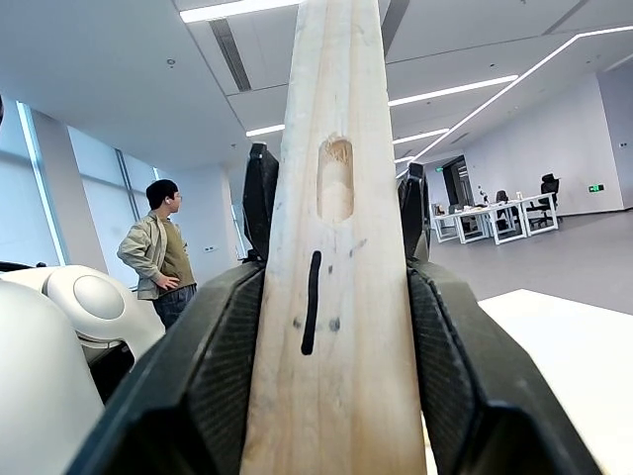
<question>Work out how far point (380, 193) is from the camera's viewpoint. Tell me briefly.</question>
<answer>Approximately 0.092 m.</answer>
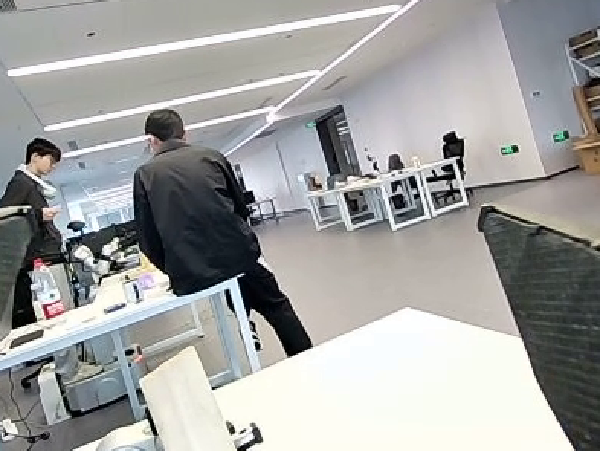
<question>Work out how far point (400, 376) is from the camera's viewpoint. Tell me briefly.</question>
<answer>Approximately 0.745 m.</answer>
